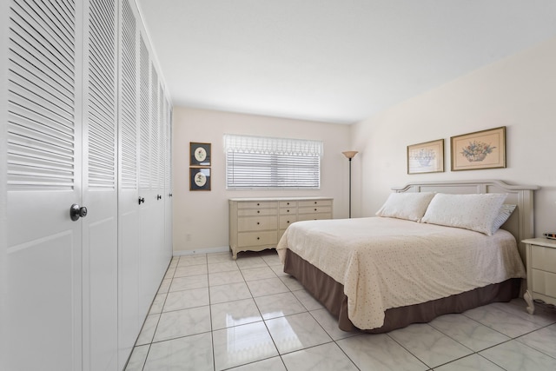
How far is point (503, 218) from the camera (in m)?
2.25
